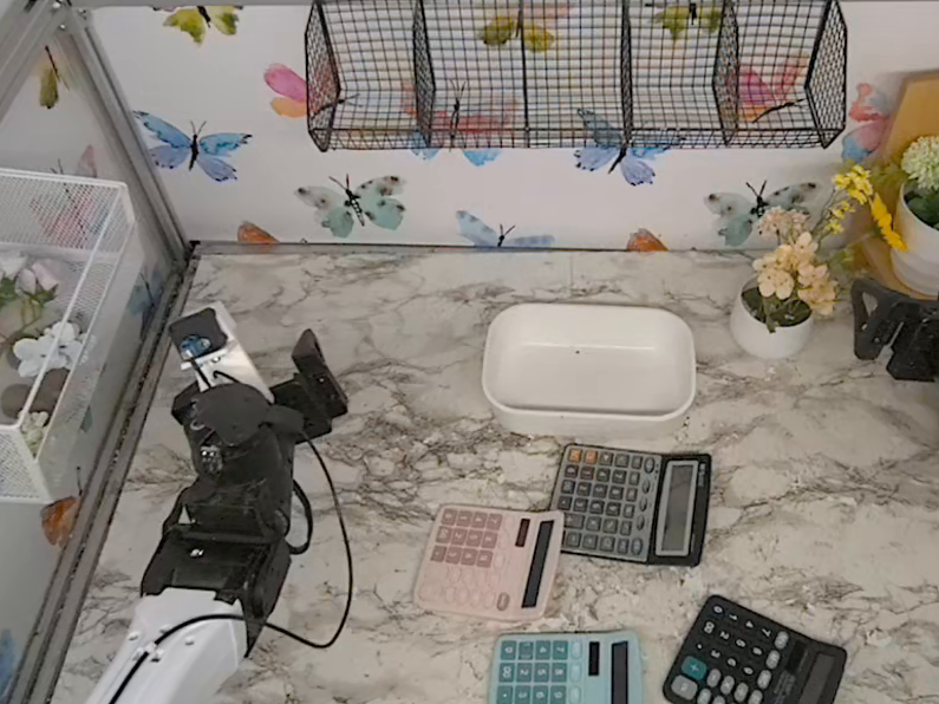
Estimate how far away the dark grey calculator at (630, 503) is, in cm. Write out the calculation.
Physical span: about 12.6 cm
Endpoints: (626, 558), (633, 448)
Apparent span = sqrt((633 - 626)^2 + (558 - 448)^2) = 110 px
Focal length: about 890 px
Depth = focal length * physical span / apparent span = 890 * 12.6 / 110 = 101.9 cm
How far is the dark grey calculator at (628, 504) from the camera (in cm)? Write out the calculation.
Physical span: about 17.0 cm
Endpoints: (549, 499), (706, 508)
Apparent span = sqrt((706 - 549)^2 + (508 - 499)^2) = 157 px
Depth = focal length * physical span / apparent span = 890 * 17.0 / 157 = 96.4 cm
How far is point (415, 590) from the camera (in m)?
0.92
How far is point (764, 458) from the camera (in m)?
1.02
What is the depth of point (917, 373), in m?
0.75
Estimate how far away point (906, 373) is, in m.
0.75
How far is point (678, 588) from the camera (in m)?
0.92
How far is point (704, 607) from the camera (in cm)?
90.1
